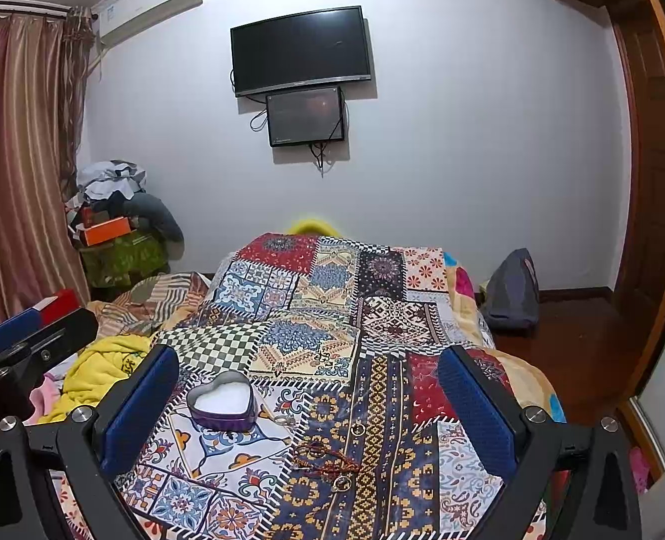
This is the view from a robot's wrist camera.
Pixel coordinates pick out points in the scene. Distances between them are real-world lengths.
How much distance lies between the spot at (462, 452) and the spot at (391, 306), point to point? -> about 55 centimeters
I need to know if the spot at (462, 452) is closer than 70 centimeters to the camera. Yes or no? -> yes
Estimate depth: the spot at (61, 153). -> about 140 centimeters
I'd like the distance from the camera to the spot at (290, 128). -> about 144 centimeters
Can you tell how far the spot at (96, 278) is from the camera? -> about 151 centimeters
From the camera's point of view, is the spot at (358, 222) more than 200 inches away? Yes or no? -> no
